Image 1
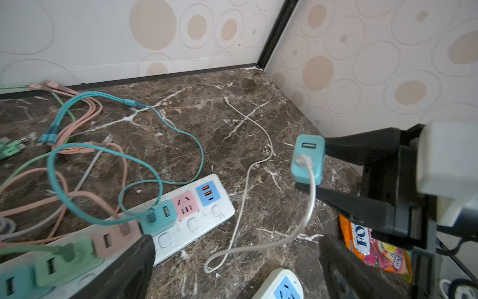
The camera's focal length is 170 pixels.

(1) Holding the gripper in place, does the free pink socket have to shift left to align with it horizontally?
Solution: no
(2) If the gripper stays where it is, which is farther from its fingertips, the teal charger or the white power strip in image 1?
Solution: white power strip
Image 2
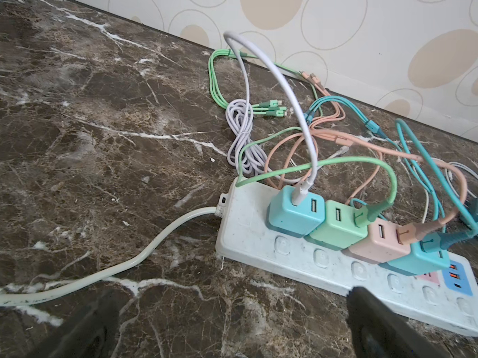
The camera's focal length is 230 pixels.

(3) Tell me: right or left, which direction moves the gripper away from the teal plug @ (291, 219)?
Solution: left
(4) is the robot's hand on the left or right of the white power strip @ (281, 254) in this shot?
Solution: left
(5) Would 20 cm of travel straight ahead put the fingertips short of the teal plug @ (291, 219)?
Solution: no
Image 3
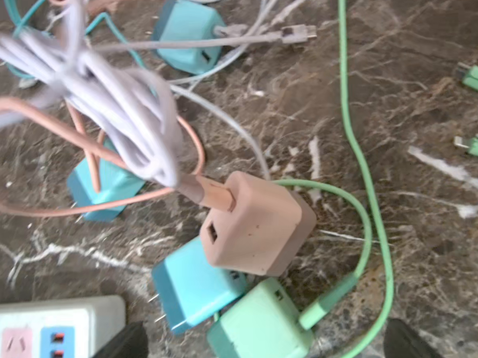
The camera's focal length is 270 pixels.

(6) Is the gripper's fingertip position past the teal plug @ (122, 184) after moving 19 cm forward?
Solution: yes
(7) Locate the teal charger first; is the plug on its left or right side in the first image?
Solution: left
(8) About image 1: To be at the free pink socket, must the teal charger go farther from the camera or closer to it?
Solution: farther
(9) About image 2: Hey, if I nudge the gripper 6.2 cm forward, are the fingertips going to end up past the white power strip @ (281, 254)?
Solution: no
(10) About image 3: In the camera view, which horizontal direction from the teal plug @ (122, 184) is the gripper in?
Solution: right
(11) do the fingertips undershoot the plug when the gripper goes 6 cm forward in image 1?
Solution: yes
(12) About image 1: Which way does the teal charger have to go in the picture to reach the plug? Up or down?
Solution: down
